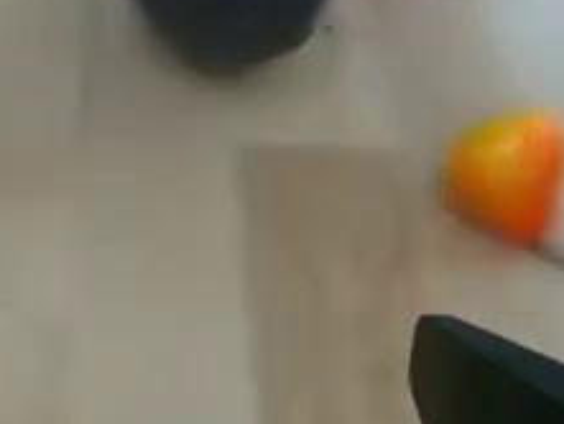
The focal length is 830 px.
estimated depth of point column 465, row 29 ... 0.286 meters
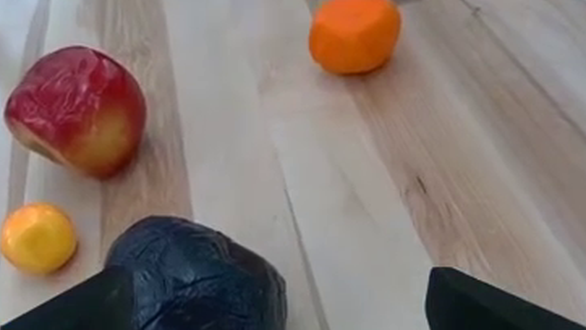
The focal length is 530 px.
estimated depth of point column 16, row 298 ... 0.219 meters
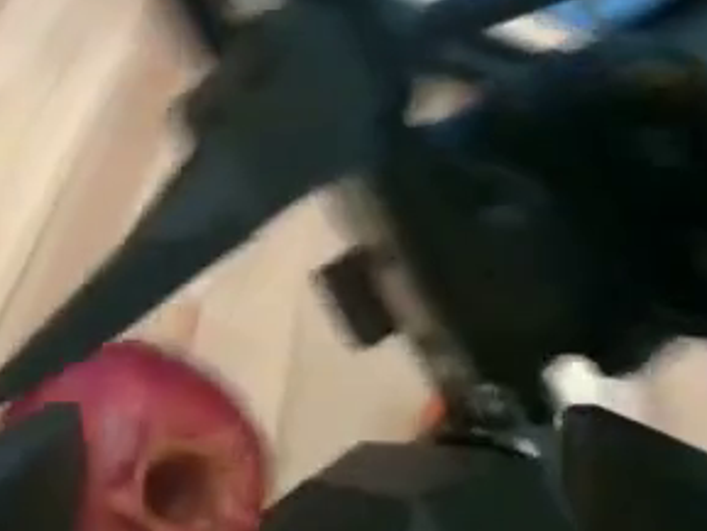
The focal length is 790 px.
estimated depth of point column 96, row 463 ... 0.107 meters
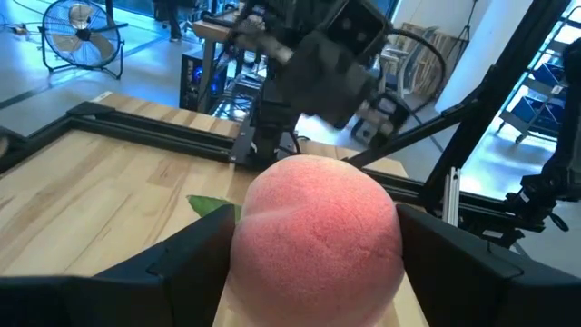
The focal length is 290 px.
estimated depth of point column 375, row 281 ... 0.088 meters
